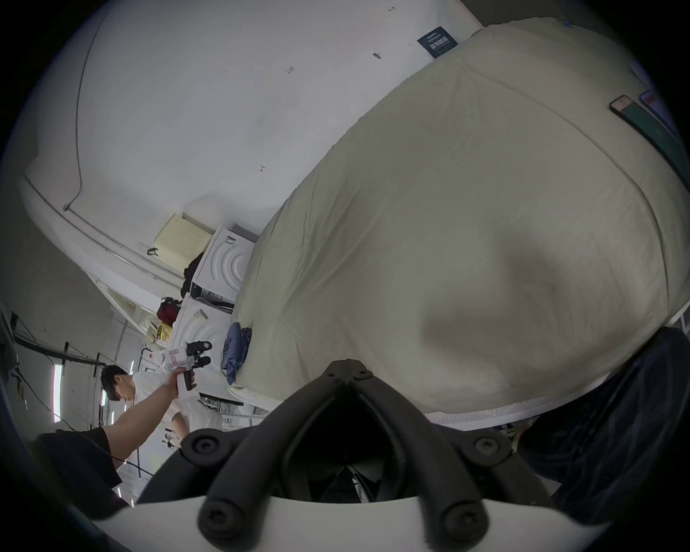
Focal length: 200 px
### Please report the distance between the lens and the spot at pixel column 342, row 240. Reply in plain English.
Approximately 384 mm.

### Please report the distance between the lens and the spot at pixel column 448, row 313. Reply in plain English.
Approximately 174 mm.

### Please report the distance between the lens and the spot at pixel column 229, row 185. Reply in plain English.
Approximately 1270 mm.

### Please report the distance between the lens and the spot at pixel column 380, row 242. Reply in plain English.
Approximately 294 mm.

